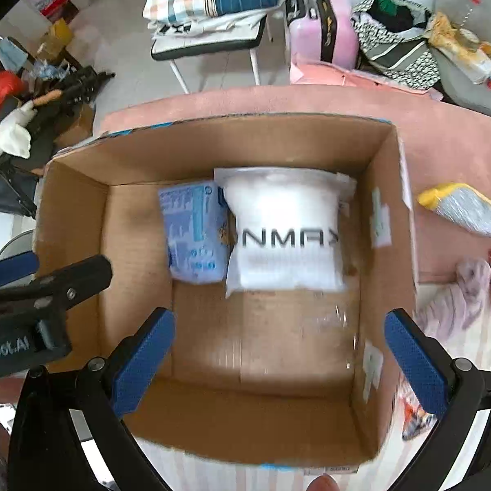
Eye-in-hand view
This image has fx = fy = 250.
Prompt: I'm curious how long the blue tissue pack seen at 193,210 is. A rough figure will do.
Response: Around 10 cm

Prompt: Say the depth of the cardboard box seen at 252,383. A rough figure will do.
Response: Around 24 cm

